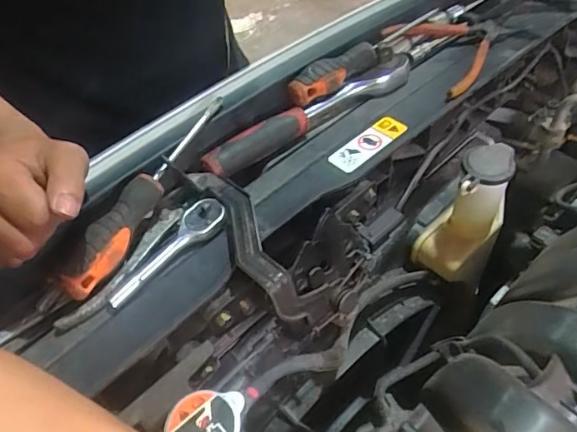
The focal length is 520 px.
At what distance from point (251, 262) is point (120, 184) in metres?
0.12

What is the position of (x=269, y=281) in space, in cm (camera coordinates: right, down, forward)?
(-1.3, 4.4, 34.5)

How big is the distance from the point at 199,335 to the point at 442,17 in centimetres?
39.7

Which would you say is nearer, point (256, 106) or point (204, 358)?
point (204, 358)

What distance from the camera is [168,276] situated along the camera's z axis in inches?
14.77

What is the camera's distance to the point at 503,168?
0.45 meters

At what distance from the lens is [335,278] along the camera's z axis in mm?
389

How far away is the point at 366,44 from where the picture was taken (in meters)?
0.48

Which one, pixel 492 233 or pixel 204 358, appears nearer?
pixel 204 358

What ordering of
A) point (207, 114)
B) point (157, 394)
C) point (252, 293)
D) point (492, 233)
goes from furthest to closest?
1. point (492, 233)
2. point (207, 114)
3. point (252, 293)
4. point (157, 394)

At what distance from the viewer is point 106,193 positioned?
1.286 feet

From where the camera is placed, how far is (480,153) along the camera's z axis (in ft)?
1.53

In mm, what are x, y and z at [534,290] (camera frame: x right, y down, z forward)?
(206, 63, 434)

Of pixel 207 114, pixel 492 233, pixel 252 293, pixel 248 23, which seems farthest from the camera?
pixel 248 23

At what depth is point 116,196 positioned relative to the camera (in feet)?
1.27

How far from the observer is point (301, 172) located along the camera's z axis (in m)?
0.43

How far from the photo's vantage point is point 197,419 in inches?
12.05

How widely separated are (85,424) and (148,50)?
43.2cm

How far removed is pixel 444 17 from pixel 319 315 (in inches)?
13.41

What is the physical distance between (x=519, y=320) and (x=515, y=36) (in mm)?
295

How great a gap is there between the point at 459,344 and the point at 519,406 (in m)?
0.07

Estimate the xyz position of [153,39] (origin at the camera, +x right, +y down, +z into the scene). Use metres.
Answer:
(-0.144, -0.188, 0.546)

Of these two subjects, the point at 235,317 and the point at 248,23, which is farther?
the point at 248,23
